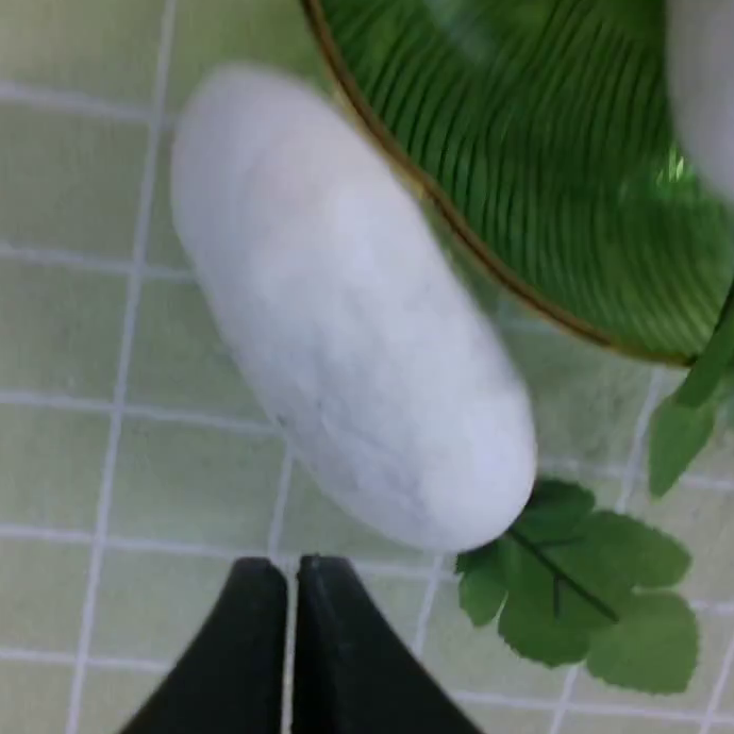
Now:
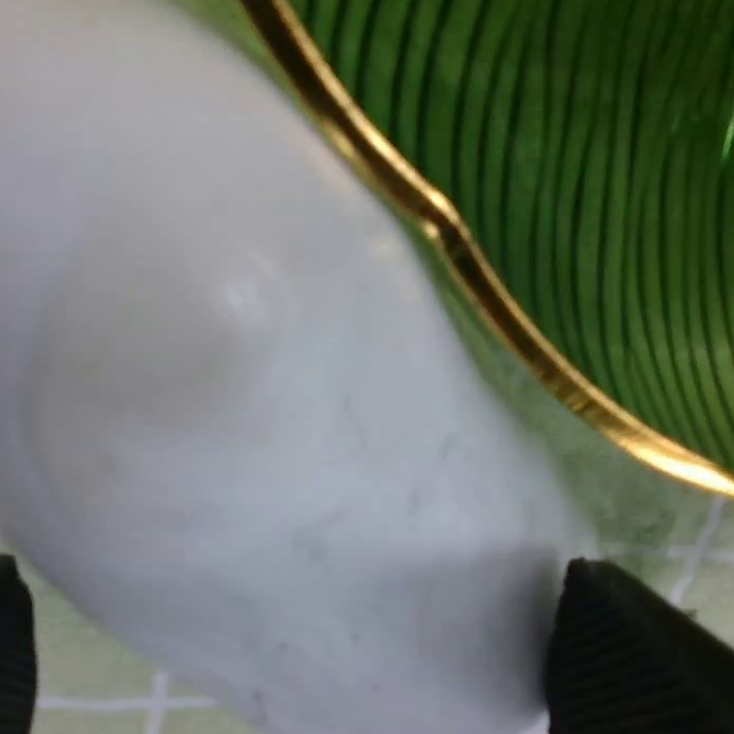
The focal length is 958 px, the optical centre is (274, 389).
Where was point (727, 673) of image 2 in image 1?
on the gripper
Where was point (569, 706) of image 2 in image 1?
on the gripper
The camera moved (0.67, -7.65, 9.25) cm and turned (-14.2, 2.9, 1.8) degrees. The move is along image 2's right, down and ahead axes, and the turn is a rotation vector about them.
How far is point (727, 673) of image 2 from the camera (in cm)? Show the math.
Match in image 1: it moves with the camera, so can't triangulate
Estimated depth ≈ 8.7 cm
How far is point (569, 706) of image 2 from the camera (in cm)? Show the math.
Match in image 1: it moves with the camera, so can't triangulate
Estimated depth ≈ 11.1 cm
